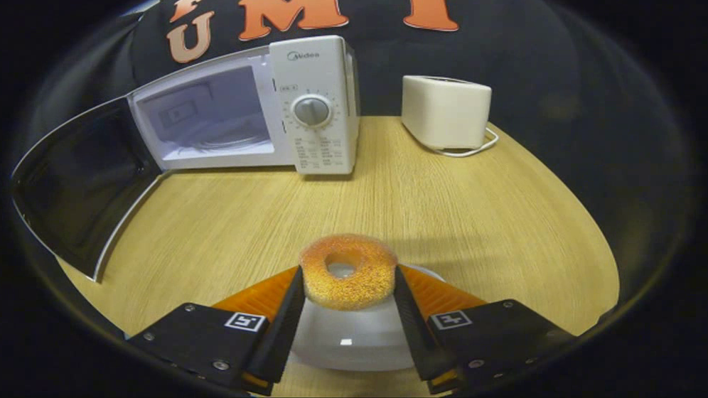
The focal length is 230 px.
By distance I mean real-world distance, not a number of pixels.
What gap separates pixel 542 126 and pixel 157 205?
110.6 centimetres

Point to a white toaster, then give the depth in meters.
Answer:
(446,111), 0.326 meters

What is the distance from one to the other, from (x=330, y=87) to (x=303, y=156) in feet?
0.363

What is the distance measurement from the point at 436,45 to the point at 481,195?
54.0 cm

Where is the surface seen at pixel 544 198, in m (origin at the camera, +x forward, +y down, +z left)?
(0.247, 0.003, -0.269)

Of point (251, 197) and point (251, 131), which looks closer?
point (251, 197)

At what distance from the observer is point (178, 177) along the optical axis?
373mm

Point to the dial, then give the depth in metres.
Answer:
(312, 111), 0.240 metres

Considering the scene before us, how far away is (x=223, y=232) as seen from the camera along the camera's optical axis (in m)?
0.251

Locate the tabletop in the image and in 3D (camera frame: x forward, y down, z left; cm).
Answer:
[386,202], at (28.8, 0.5, -4.0)

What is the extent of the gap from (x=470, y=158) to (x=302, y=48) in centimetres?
31.8

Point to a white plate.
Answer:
(347,344)

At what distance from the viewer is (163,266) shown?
0.201 meters

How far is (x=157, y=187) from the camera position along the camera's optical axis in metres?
0.346

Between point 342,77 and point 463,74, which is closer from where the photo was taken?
point 342,77

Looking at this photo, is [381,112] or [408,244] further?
[381,112]

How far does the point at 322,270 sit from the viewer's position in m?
0.139

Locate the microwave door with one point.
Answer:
(79,180)

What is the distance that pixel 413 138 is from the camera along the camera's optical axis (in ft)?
1.430

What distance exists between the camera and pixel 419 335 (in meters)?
0.074

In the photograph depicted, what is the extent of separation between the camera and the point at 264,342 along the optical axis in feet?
0.211

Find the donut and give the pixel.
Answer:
[348,271]

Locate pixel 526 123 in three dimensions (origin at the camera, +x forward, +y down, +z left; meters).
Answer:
(0.599, -0.291, -0.598)
